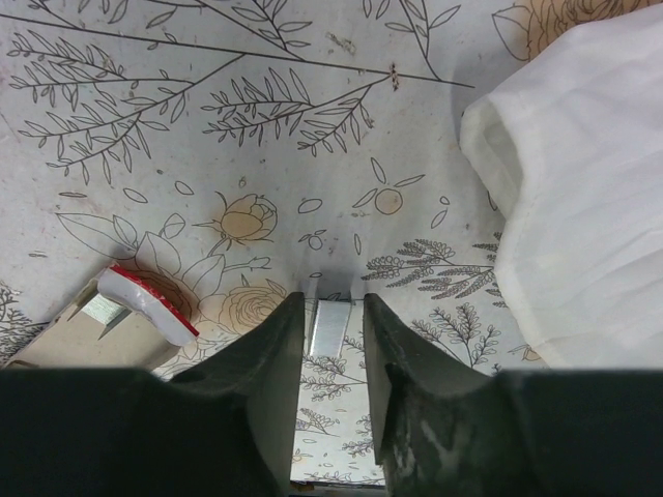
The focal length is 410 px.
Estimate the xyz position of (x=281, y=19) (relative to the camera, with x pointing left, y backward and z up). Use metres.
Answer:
(0.014, -0.103, 0.060)

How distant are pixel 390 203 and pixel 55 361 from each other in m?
0.145

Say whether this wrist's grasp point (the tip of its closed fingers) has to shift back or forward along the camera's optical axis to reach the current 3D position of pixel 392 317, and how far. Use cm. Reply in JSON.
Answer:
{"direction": "back", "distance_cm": 3.2}

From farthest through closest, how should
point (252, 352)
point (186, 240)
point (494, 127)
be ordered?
1. point (186, 240)
2. point (494, 127)
3. point (252, 352)

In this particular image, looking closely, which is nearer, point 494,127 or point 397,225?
point 494,127

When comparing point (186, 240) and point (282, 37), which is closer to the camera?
point (282, 37)

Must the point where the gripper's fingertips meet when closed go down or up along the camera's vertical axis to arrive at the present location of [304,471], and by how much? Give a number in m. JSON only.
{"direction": "down", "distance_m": 0.097}

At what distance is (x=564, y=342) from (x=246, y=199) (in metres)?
0.138

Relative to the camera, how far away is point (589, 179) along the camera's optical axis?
0.110 meters

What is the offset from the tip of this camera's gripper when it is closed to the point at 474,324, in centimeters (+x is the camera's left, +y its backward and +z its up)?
(-5.7, -1.5, -1.0)

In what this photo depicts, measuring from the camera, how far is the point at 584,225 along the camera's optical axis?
12.1cm

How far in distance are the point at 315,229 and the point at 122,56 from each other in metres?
0.073

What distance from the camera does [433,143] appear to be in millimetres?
123

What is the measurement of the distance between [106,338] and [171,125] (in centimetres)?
9.0

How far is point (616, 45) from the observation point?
0.099 metres

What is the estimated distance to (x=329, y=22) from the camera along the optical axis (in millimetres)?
104

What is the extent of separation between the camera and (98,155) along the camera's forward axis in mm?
119

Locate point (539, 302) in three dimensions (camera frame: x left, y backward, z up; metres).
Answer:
(-0.075, -0.148, -0.018)

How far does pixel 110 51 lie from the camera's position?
10.4 cm

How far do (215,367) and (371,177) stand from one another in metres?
0.075

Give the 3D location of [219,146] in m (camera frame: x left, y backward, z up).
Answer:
(0.034, -0.119, 0.032)

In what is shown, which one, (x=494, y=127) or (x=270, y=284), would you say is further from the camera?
(x=270, y=284)

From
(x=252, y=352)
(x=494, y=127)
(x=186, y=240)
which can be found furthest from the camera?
(x=186, y=240)

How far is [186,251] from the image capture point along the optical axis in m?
0.138

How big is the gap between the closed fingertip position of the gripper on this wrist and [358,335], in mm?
23

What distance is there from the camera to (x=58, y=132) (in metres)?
0.114

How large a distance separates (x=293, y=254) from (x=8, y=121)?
0.295 ft
